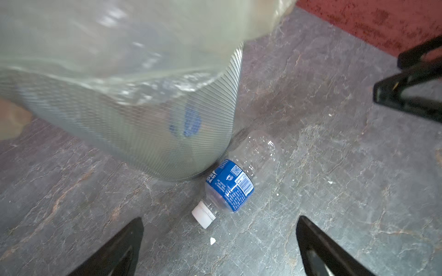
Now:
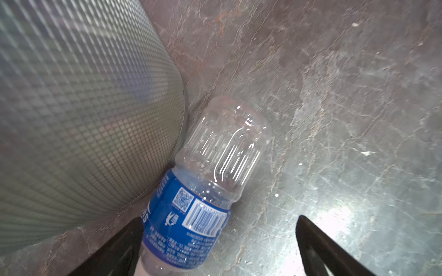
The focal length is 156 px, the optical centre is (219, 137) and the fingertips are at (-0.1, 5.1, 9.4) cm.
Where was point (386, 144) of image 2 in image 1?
[342, 180]
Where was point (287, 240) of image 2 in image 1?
[281, 222]
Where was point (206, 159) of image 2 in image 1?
[249, 156]
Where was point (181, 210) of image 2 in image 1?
[235, 174]
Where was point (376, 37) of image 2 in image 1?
[340, 124]
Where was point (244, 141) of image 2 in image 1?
[266, 154]
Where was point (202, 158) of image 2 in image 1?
[247, 155]
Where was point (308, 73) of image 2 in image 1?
[302, 132]
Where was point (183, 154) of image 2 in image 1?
[236, 152]
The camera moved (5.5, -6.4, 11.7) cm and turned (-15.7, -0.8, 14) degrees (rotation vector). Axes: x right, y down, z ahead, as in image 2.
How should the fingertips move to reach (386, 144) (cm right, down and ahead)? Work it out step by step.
In image 1: (342, 180)
Lens distortion: small
Corrected for the turn = (342, 180) rotated by (15.7, 0.8, -14) degrees = (346, 106)
Parallax in x = 346 - 386 = -40 px
Pixels from centre = 346 - 219 = 127 px
Depth = (focal length × move right - pixels from centre × move ahead) / parallax = (156 × 5.5 - 127 × 11.7) / (-40) = (858 - 1485.9) / (-40) = -627.9 / (-40) = 15.7 cm
Right of the camera ≈ 17.0 cm
Down from the camera ≈ 0.7 cm
From the fingertips = (right, down, depth) - fingertips = (17.0, 0.7, 15.7) - (-0.1, 5.1, 9.4) = (17.1, -4.4, 6.3) cm
Is that point where the fingertips would close? no
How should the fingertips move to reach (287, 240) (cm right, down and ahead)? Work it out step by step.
In image 1: (281, 222)
Lens distortion: small
Corrected for the turn = (281, 222) rotated by (15.7, 0.8, -14) degrees = (290, 158)
Parallax in y = 158 - 240 = -82 px
Pixels from centre = 158 - 137 = 21 px
Depth = (focal length × move down - pixels from centre × move ahead) / parallax = (156 × (-6.4) - 21 × 11.7) / (-82) = (-998.4 - 245.7) / (-82) = -1244.1 / (-82) = 15.2 cm
Right of the camera ≈ 6.7 cm
Down from the camera ≈ 9.6 cm
From the fingertips = (right, down, depth) - fingertips = (6.7, 9.6, 15.2) - (-0.1, 5.1, 9.4) = (6.8, 4.5, 5.8) cm
Is that point where the fingertips would close? no
